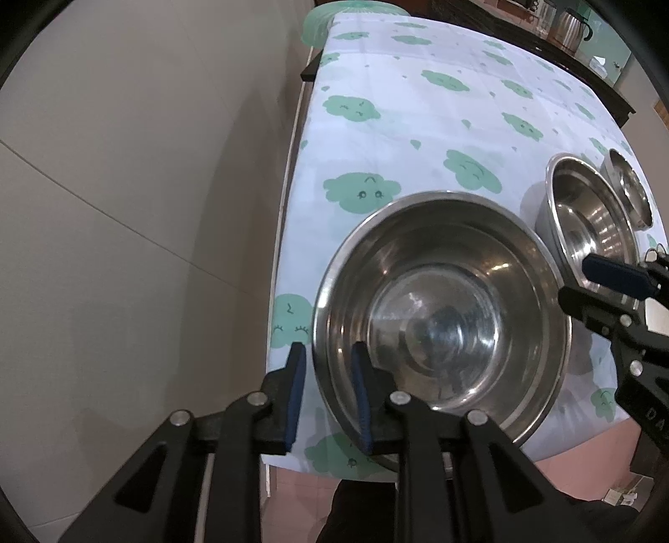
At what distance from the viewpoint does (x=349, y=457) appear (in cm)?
16.6

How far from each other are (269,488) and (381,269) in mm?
1070

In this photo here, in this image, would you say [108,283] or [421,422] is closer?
[421,422]

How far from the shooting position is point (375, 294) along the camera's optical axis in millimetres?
161

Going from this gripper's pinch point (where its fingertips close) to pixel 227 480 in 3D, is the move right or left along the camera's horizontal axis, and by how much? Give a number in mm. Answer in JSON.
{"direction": "left", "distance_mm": 24}

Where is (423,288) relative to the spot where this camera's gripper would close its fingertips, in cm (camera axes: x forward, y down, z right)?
(3.5, -3.3, 6.5)

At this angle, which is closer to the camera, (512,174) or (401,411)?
(401,411)

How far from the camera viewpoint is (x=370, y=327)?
0.525ft

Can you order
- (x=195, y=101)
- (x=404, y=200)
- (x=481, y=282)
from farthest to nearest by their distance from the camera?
(x=195, y=101) → (x=481, y=282) → (x=404, y=200)

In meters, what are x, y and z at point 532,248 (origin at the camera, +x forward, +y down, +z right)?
(0.131, -0.025, 0.138)

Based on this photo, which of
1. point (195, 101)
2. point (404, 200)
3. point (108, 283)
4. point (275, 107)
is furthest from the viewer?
point (275, 107)

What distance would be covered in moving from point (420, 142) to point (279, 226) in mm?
780

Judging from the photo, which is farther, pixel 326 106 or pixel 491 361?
pixel 326 106

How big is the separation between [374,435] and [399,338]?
3.99 inches

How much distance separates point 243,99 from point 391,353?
746mm

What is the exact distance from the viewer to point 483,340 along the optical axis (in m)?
0.156

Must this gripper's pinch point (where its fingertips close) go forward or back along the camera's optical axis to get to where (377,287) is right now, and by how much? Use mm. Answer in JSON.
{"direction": "forward", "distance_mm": 30}

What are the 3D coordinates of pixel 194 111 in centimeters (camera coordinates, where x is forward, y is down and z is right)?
(36.7, -34.5, -26.4)

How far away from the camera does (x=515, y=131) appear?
0.217 m

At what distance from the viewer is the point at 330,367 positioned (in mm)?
117

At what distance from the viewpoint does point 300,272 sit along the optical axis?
0.680 ft

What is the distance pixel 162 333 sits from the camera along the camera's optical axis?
0.354 metres

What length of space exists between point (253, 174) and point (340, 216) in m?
0.598

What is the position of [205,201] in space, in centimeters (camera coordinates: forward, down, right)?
(46.8, -17.5, -25.4)

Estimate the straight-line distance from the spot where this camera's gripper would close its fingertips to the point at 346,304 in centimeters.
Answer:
3.0

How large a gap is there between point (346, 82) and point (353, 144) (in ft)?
0.409

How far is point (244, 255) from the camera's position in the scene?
2.213 feet
